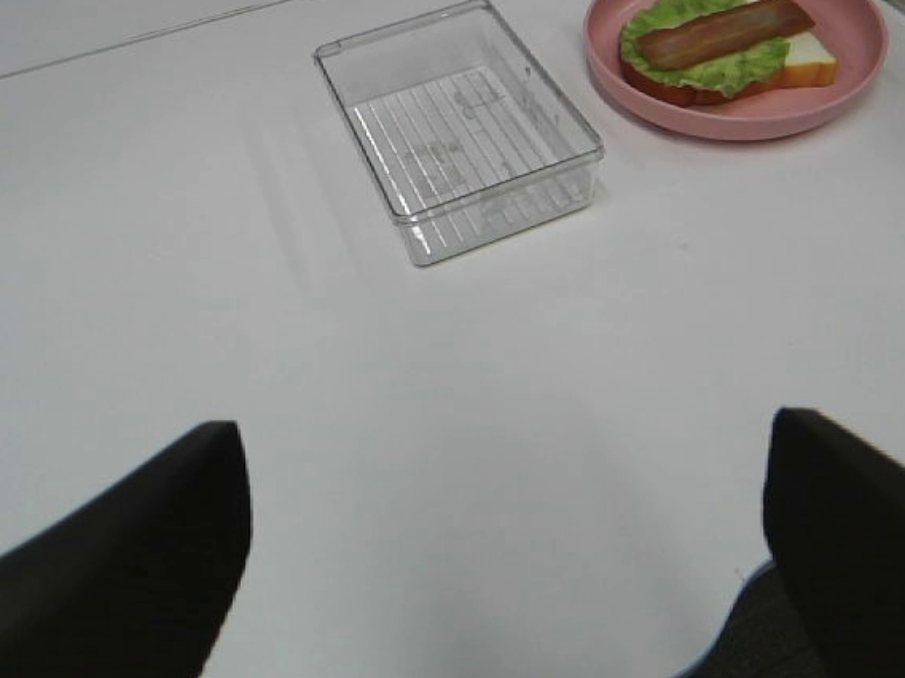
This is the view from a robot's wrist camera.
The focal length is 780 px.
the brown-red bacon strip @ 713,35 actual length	0.123 meters
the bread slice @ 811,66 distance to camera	0.543 meters
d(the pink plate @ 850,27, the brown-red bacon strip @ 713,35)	0.108 meters
